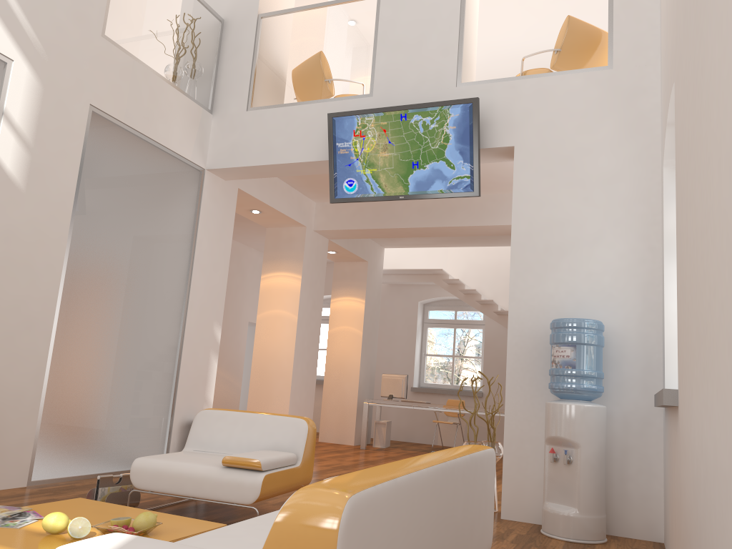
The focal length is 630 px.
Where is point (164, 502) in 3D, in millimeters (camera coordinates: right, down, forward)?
(-1407, 1592, 4418)

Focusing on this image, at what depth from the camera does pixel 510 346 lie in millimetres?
5027

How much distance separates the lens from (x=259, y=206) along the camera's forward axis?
7.77 meters

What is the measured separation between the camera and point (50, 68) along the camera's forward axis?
4798mm

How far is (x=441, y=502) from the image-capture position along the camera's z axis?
2.12 m

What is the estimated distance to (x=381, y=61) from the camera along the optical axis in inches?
236

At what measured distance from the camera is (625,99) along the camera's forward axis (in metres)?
5.06

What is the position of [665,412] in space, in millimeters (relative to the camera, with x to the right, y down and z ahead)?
(1972, 905, 4168)

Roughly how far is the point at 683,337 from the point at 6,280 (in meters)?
4.28

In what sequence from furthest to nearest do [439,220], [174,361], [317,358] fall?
[317,358] > [439,220] > [174,361]

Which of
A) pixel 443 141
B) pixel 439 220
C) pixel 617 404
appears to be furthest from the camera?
pixel 439 220

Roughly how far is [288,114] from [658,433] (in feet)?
14.2

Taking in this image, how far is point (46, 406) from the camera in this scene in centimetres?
479

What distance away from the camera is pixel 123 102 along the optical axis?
5.49 meters

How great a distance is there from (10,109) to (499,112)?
149 inches

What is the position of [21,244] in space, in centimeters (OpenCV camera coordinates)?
(-249, -22, 457)

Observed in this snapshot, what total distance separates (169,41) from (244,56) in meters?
0.85

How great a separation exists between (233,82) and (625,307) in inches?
175

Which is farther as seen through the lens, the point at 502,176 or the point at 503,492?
the point at 502,176

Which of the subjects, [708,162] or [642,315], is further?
[642,315]

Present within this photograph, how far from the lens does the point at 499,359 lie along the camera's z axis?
448 inches

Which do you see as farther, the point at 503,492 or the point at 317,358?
the point at 317,358

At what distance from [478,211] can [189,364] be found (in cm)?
392
